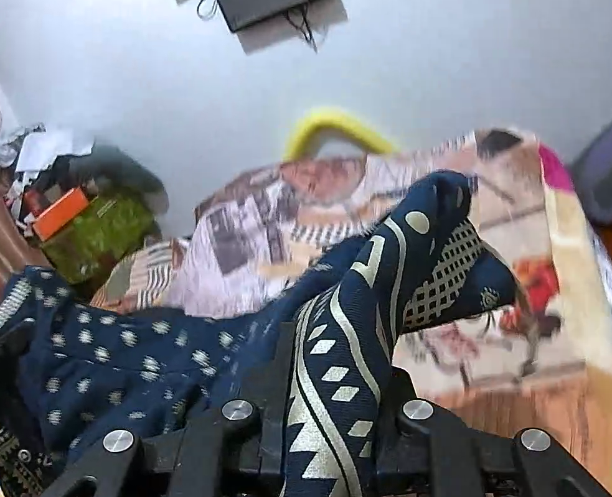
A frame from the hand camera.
the camera and the blanket-covered bed seen at (568, 328) less than 0.6 meters apart? Answer in JSON. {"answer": true}
How much distance separates the camera from the surface at (367, 75), in metres? Answer in JSON. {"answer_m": 1.297}
what is distance of the surface at (157, 148) to the camera
(in metres) Answer in JSON. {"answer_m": 1.670}
